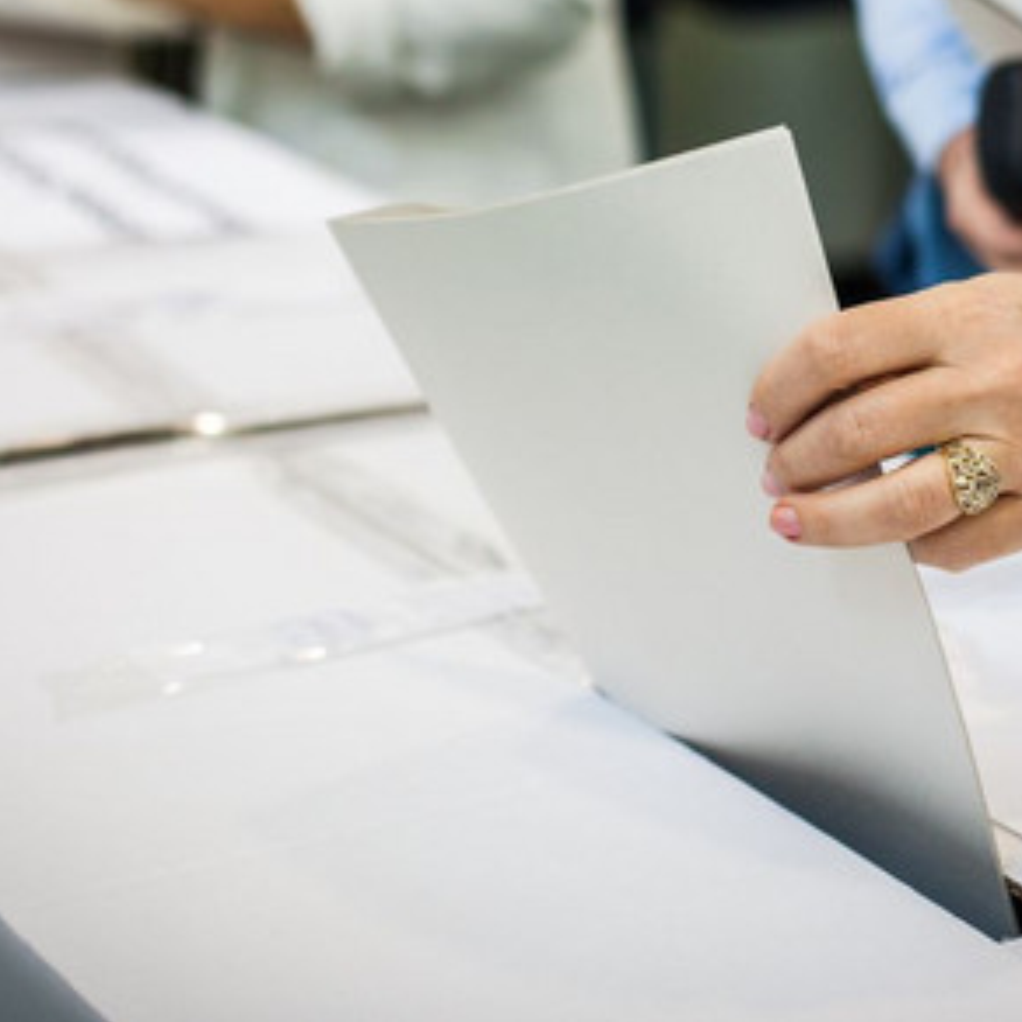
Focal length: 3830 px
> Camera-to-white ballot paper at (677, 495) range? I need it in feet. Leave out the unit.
4.1
